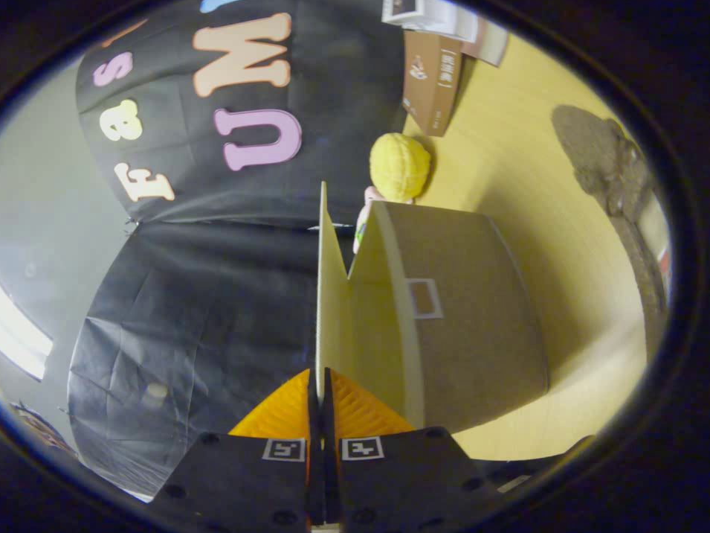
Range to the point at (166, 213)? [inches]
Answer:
37.5 in
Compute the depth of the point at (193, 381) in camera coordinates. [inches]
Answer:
22.5 in
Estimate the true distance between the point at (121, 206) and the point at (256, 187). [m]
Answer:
0.852 m
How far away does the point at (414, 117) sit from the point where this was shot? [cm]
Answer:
41.2 cm
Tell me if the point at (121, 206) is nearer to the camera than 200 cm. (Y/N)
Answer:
Y
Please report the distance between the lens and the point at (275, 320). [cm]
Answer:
76.1 cm
